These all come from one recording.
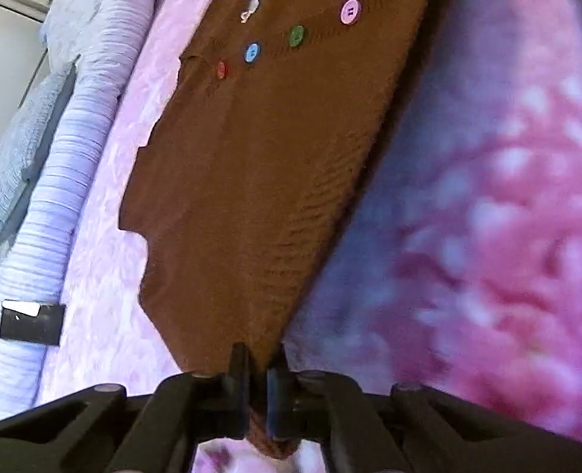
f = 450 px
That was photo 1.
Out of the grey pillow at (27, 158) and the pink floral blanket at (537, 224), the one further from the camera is the grey pillow.
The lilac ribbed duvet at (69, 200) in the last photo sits 80.6 cm from the camera.
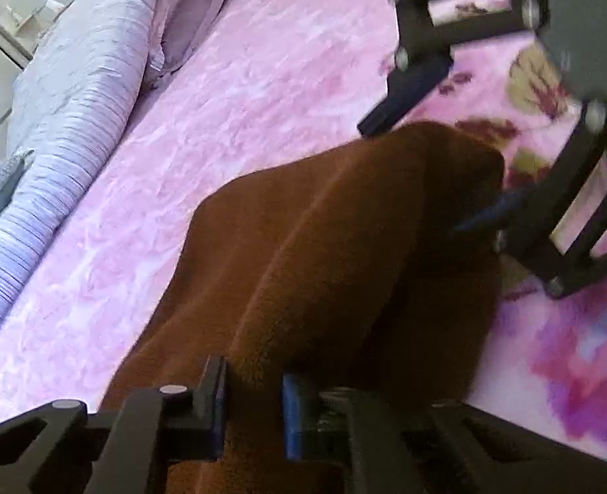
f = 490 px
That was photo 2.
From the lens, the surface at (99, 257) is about 59.5 cm away.
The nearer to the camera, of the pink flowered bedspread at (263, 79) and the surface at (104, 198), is the pink flowered bedspread at (263, 79).
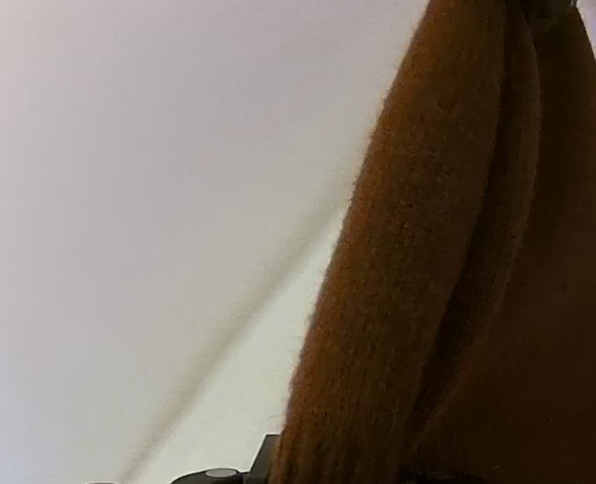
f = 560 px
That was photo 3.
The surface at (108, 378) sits 83.7 cm from the camera.
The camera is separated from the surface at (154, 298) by 79.8 cm.
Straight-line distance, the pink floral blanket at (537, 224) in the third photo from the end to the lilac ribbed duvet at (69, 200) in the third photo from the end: 85.3 cm.
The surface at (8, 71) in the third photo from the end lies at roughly 190.5 cm from the camera.
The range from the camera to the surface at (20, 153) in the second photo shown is 100.4 cm.
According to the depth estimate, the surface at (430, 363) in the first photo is 15.4 cm from the camera.
